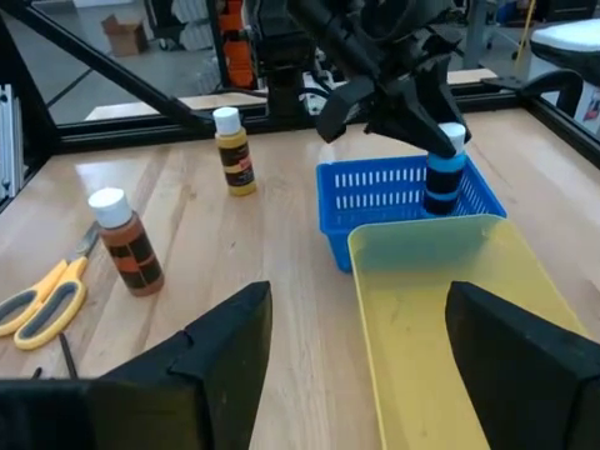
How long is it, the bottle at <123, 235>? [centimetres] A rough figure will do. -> Approx. 10 cm
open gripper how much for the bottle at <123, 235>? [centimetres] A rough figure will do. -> Approx. 3 cm
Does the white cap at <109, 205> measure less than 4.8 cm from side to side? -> Yep
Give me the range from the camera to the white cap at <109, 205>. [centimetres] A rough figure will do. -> Approx. 31 cm
